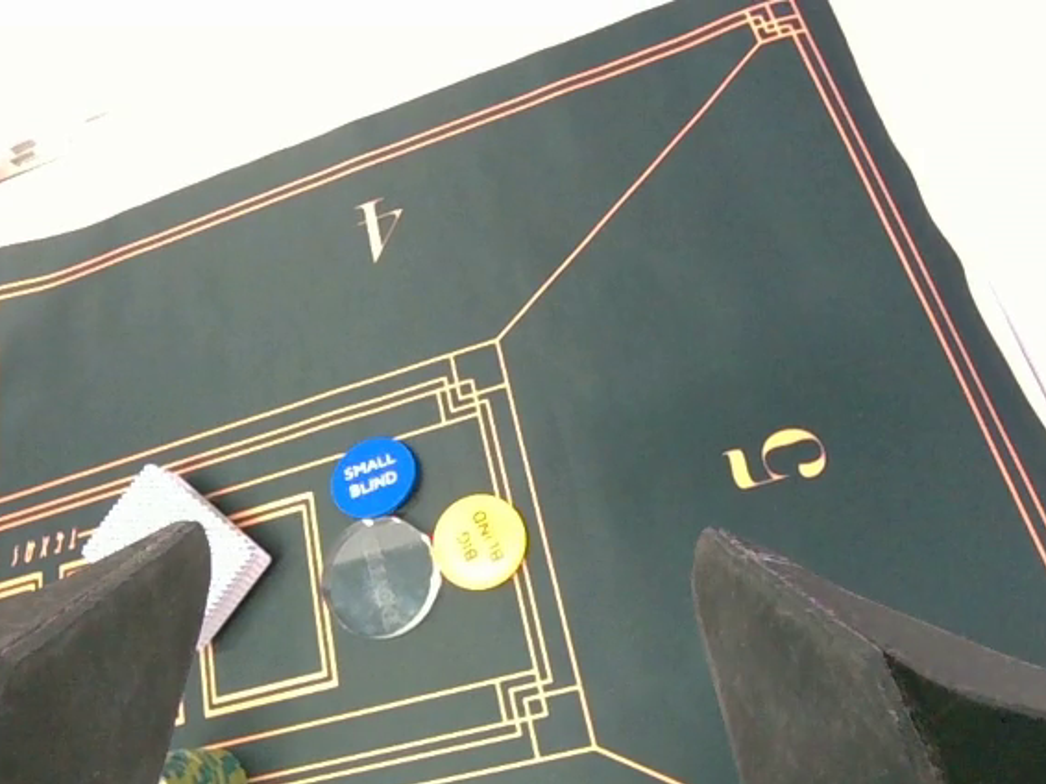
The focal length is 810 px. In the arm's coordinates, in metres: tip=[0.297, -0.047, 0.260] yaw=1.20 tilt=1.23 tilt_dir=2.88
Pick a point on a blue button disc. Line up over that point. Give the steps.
Blue button disc: at (370, 481)
Spot straight below the gripper: (608, 656)
Gap right in the image ≈ -0.121 m
Gap up in the image ≈ 0.093 m
Image right, in the arm's axes = (cos(yaw), sin(yaw)) = (cos(1.20), sin(1.20)) = (0.362, 0.932)
Image up, in the arm's axes = (-sin(yaw), cos(yaw)) = (-0.932, 0.362)
Move = gap right × image right + gap up × image up = -0.121 × (0.362, 0.932) + 0.093 × (-0.932, 0.362) = (-0.130, -0.079) m
New position = tip + move = (0.297, -0.047) + (-0.130, -0.079) = (0.167, -0.126) m
Length of the move = √((-0.130)² + (-0.079)²) = 0.152 m
Lined up before the move (within 0.02 m)? 0.152 ≥ 0.02, so no
